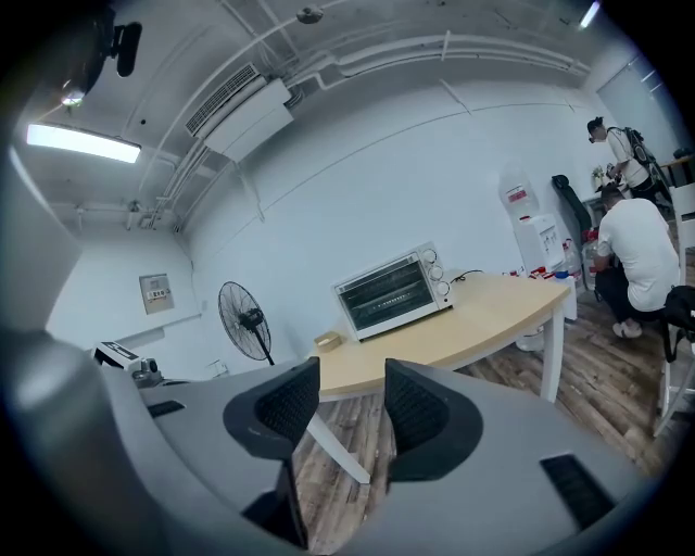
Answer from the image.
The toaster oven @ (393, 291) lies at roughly 0.62 meters from the camera.
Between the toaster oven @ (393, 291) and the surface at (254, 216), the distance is 1.91 meters.
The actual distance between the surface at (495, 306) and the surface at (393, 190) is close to 1.30 meters.
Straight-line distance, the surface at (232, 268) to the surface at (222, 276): 0.28 meters.
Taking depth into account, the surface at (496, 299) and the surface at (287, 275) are 1.73 meters apart.
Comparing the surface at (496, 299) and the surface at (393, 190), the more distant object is the surface at (393, 190).
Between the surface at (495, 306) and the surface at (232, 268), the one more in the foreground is the surface at (495, 306).
